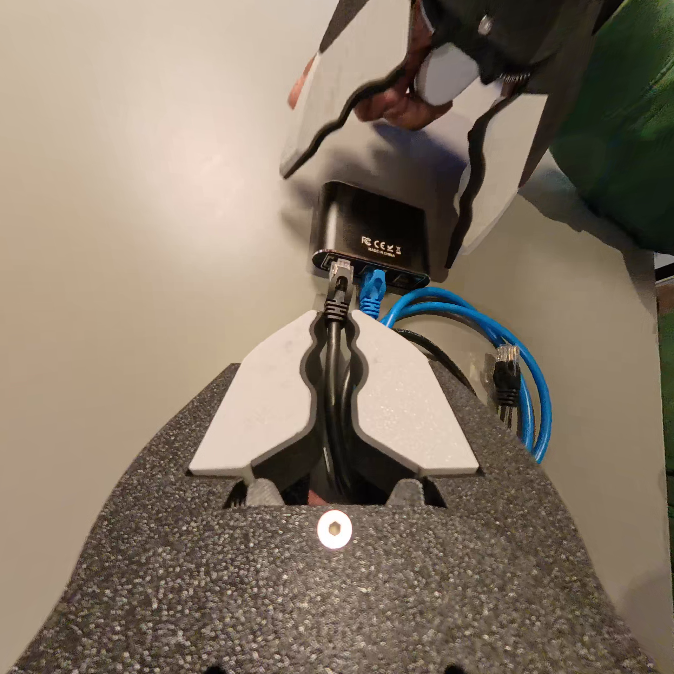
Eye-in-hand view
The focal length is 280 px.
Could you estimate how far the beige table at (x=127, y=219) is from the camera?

The beige table at (x=127, y=219) sits about 14.7 centimeters away.

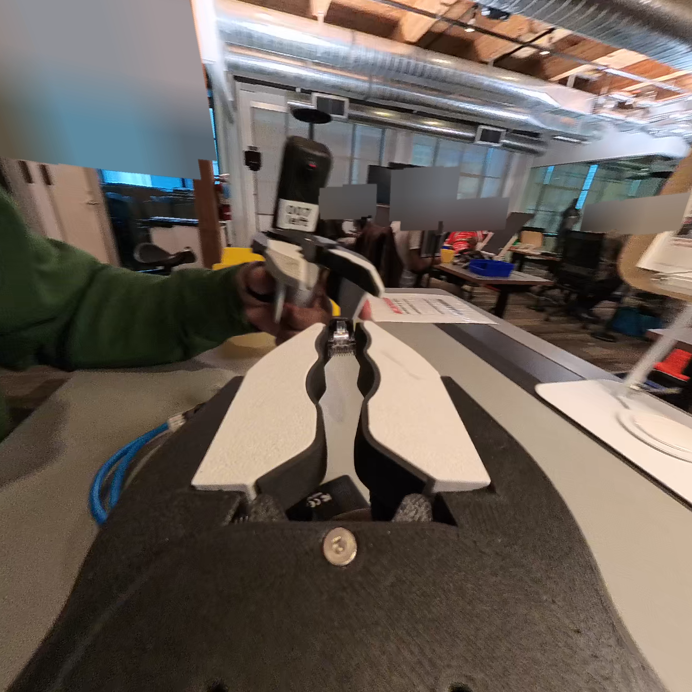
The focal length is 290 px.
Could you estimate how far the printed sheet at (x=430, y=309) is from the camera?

The printed sheet at (x=430, y=309) sits about 70.0 centimeters away.

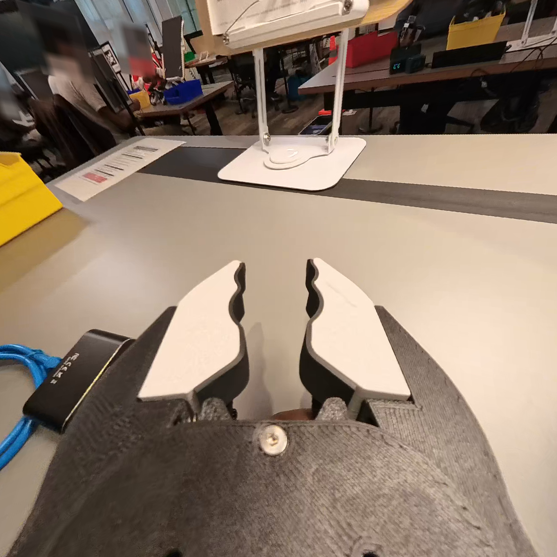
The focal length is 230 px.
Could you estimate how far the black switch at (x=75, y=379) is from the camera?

The black switch at (x=75, y=379) sits about 18.6 centimeters away.

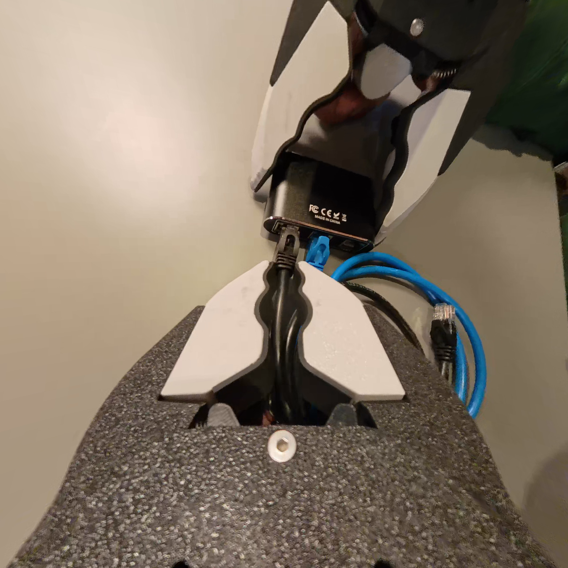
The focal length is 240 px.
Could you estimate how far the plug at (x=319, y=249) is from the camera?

The plug at (x=319, y=249) sits about 15.0 centimeters away.

